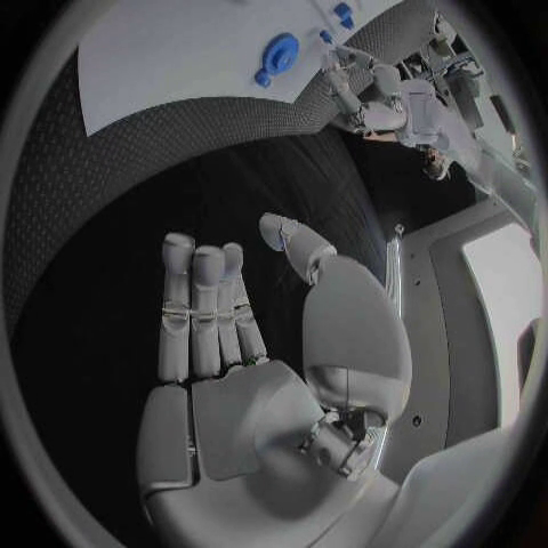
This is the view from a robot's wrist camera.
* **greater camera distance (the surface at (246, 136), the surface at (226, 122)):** The surface at (246, 136)
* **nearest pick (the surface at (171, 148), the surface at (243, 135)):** The surface at (171, 148)
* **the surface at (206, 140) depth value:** 22.5cm
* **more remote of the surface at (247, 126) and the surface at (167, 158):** The surface at (247, 126)
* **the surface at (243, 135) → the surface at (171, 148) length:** 17.9cm
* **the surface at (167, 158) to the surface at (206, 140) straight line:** 7.6cm
